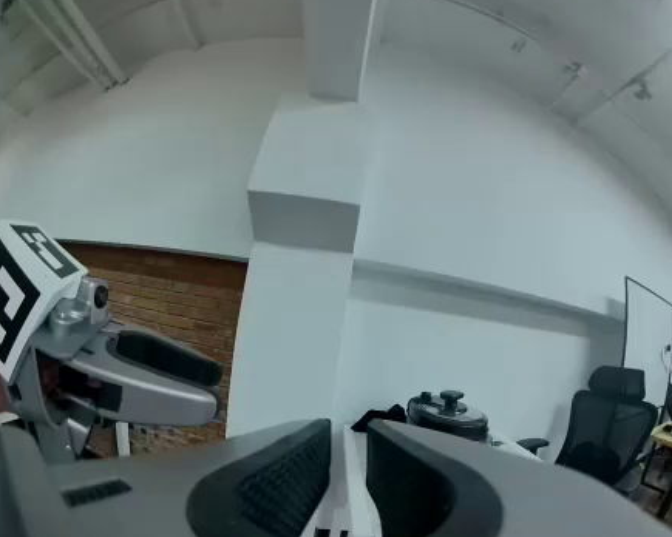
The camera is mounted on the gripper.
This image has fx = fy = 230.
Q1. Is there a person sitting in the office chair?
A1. No, the office chair is empty.

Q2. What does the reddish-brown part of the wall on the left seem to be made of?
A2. It seems to be made of brick.

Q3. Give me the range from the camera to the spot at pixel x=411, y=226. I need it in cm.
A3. Approximately 97 cm.

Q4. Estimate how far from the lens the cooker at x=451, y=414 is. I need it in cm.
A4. Close to 53 cm.

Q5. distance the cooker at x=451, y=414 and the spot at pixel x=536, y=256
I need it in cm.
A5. Somewhere around 98 cm.

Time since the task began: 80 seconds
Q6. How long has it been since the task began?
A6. It has been 80 seconds since the task began.

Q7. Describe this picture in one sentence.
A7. A gripper's two dark-padded fingers are in the foreground of a white-walled room, with another gripper bearing black-and-white markers on the left, a lidded pot near the middle and a black office chair on the right.

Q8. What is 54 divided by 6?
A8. It is 9.

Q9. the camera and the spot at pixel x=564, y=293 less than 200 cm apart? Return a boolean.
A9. true

